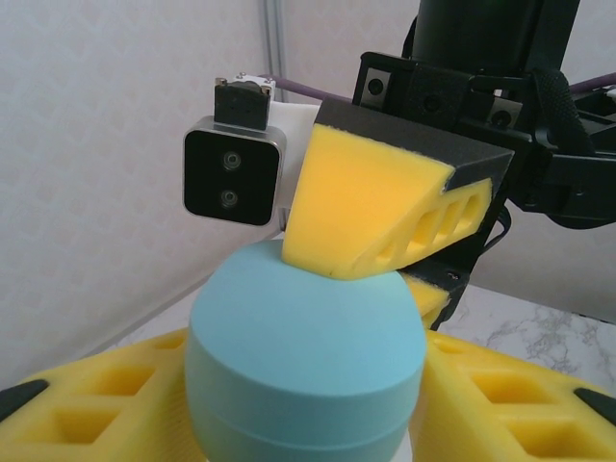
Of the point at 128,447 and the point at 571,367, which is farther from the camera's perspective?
the point at 571,367

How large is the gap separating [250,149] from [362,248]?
9.6 centimetres

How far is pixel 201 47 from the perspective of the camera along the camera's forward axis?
2.176ft

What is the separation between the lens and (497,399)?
0.216ft

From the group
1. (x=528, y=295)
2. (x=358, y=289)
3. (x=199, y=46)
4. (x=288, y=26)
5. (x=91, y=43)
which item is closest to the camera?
(x=358, y=289)

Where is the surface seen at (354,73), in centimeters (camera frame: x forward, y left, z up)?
(74.3, -9.6, 31.1)

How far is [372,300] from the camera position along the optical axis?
7.0cm

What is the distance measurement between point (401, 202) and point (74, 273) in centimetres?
62.4

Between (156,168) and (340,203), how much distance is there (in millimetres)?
633

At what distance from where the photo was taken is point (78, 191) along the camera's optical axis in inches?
21.42

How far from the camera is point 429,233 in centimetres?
8.6

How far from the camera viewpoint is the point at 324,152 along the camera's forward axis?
82 millimetres

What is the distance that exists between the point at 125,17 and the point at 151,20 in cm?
4.3

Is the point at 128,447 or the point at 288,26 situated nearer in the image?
the point at 128,447

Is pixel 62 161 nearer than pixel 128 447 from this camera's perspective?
No

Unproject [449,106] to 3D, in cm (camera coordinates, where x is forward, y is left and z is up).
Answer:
(12.5, -4.8, 4.2)

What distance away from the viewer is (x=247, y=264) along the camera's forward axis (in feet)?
0.252

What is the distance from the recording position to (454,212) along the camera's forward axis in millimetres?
90

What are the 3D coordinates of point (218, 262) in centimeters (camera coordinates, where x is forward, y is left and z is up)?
(83.5, 19.6, -7.1)

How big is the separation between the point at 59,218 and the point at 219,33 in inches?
16.86

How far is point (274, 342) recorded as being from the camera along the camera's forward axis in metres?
0.057

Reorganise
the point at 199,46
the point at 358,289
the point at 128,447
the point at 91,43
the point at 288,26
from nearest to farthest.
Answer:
the point at 128,447 → the point at 358,289 → the point at 91,43 → the point at 199,46 → the point at 288,26

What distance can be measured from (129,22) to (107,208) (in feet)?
0.915
